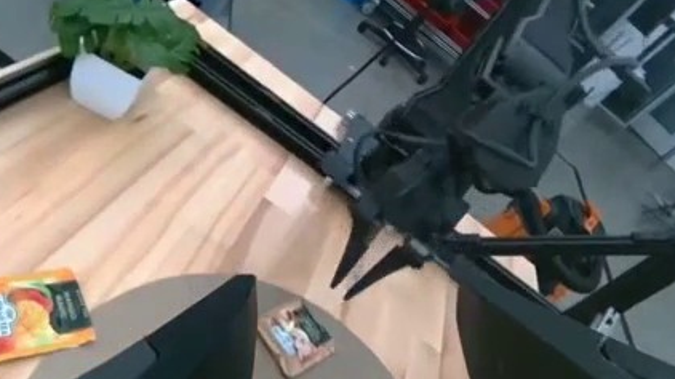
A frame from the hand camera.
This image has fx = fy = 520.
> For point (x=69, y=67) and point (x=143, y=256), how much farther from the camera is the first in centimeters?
Roughly 8.9cm
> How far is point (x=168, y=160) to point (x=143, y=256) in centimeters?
Roughly 13.8cm
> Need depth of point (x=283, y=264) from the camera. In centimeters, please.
Roughly 55.4cm
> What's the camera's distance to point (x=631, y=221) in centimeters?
Roughly 411.5cm
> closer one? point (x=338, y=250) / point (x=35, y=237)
Point (x=35, y=237)
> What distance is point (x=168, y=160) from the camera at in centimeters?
Roughly 55.5cm
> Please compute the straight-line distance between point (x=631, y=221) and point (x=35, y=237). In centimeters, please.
Roughly 449.5cm
